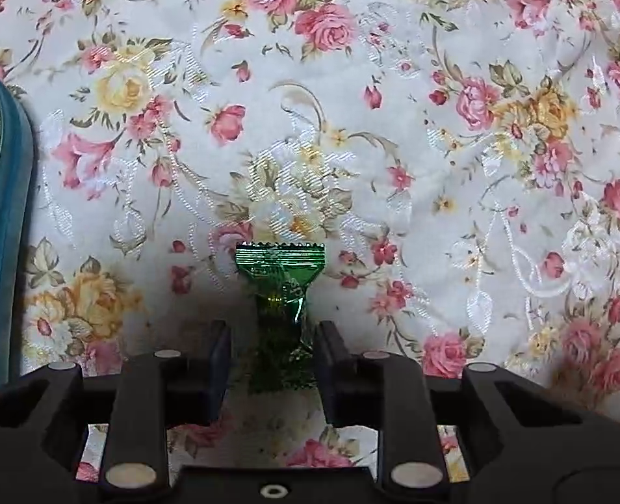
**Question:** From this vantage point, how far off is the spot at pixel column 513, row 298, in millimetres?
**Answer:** 209 millimetres

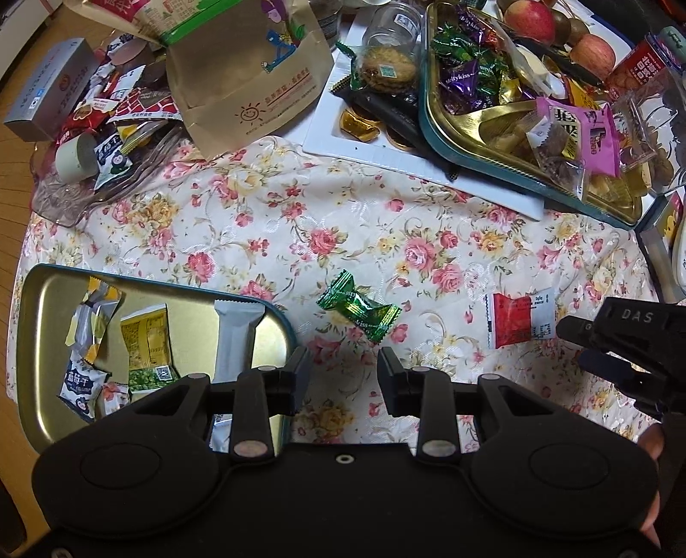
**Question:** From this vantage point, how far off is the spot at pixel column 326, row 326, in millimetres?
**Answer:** 253 millimetres

